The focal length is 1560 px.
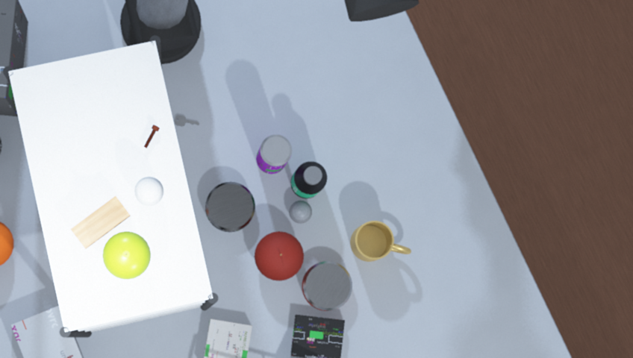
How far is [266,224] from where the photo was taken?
2.70m

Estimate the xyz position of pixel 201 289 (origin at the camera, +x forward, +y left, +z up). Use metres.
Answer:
(2.124, 0.156, -0.150)

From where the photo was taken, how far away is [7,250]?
2601 mm

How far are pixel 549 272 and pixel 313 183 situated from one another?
118.7 centimetres

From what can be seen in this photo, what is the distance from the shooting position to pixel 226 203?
8.745 feet

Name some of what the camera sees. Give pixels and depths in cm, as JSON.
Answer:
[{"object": "key", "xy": [184, 121], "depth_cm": 270.5}, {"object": "block", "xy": [100, 222], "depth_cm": 209.9}]

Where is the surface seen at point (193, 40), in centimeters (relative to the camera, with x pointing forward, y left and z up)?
(262.3, 20.6, 23.3)

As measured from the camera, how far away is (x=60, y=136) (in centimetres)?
212.7

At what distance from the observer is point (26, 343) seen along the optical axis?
260.8 centimetres

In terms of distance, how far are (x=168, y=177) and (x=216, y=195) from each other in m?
0.53

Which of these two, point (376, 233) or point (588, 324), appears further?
point (588, 324)

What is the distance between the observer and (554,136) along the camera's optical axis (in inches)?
143.84

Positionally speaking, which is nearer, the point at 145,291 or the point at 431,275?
the point at 145,291

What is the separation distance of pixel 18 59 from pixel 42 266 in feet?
1.17

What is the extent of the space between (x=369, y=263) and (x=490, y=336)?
248 mm

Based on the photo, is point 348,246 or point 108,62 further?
point 348,246

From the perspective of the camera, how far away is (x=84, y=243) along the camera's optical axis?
2.09 m

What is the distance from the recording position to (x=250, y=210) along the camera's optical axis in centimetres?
266.8
